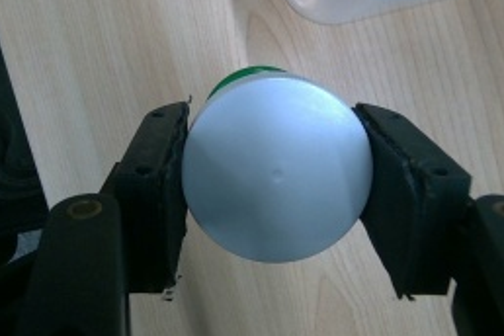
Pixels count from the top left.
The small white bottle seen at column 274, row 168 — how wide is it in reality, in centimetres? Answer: About 3.9 cm.
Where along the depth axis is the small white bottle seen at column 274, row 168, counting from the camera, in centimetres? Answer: I'd say 8.6 cm.
